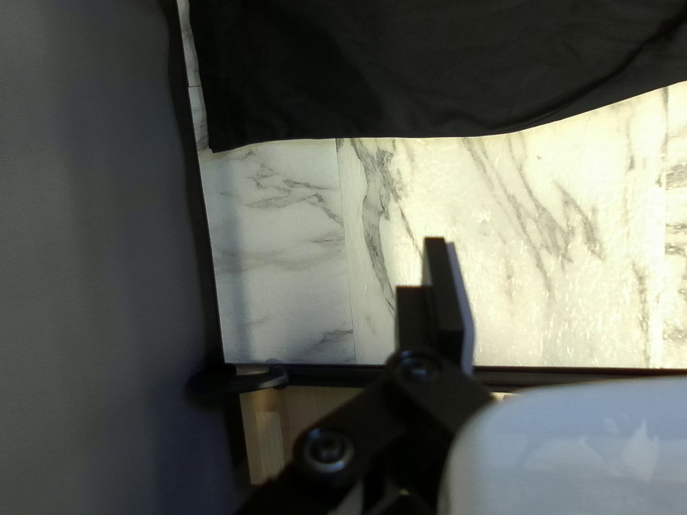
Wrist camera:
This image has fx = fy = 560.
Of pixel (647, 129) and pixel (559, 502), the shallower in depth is pixel (559, 502).
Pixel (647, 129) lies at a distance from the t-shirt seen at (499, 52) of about 0.149 metres.
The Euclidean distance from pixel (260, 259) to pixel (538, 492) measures 0.569 metres.
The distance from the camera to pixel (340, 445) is 0.091 metres.
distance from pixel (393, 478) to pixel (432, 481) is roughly 0.009 metres
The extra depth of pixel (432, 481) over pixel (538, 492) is 0.040 metres.
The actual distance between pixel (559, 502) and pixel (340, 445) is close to 0.038 metres.
